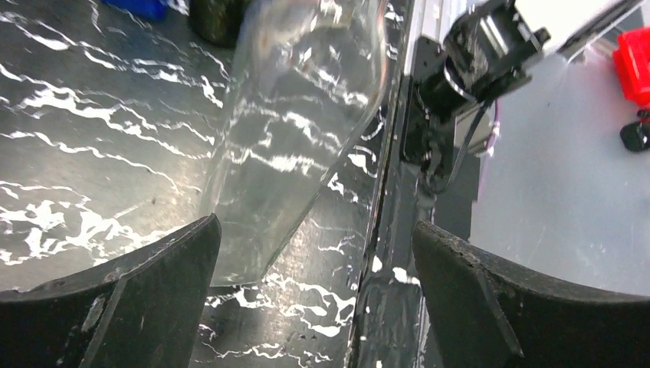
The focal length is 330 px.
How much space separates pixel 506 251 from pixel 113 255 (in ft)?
1.382

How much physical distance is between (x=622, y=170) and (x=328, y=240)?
21.69 inches

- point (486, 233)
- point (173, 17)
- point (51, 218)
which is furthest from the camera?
point (486, 233)

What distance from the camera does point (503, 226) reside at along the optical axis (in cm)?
41.6

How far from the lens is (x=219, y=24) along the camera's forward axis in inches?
12.98

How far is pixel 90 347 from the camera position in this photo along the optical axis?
6.8 cm

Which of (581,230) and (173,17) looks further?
(581,230)

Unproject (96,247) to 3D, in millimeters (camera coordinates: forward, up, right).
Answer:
(263, -48, -178)

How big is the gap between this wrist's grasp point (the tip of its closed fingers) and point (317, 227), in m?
0.183

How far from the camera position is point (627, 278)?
46.9cm

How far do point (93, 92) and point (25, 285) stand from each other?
0.168m

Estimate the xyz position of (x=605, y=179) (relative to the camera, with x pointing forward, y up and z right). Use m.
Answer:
(0.524, 0.013, 0.458)

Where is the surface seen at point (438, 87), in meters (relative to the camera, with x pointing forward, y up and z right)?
(0.384, 0.117, 0.138)

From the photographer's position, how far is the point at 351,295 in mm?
322

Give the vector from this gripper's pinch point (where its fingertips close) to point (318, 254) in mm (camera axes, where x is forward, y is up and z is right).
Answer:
(174, -47, 2)

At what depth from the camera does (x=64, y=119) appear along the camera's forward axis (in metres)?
0.283

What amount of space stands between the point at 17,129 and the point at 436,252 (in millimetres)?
333

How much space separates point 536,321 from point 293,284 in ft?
0.849

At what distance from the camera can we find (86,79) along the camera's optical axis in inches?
11.76

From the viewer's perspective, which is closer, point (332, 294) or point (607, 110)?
point (332, 294)

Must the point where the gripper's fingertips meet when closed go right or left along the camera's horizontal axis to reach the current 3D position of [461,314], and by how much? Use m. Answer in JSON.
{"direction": "right", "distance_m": 0.045}

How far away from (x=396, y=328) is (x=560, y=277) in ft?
0.840

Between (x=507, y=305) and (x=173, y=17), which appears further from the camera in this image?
(x=173, y=17)

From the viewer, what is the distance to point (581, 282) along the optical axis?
435mm

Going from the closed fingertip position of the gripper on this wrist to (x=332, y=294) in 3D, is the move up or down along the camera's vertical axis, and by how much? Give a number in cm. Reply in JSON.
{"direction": "down", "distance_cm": 8.4}

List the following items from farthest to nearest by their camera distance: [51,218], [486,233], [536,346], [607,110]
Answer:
[607,110]
[486,233]
[51,218]
[536,346]

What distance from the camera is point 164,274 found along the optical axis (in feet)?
0.326
